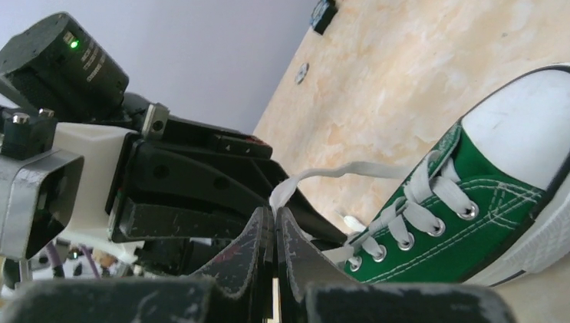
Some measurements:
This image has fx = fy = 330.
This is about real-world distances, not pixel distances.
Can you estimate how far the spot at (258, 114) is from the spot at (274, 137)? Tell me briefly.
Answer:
I get 20.2 centimeters.
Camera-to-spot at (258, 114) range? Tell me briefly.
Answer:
It's roughly 78.8 centimeters from the lens.
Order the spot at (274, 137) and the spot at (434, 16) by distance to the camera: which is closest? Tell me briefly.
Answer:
Closer: the spot at (434, 16)
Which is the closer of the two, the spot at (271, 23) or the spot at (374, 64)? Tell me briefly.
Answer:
I'd say the spot at (374, 64).
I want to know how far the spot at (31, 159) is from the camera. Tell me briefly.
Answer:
Around 13.2 centimeters.
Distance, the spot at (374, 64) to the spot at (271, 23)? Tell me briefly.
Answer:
My estimate is 37.8 centimeters.
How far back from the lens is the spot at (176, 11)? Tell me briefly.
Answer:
Maybe 65.4 centimeters.
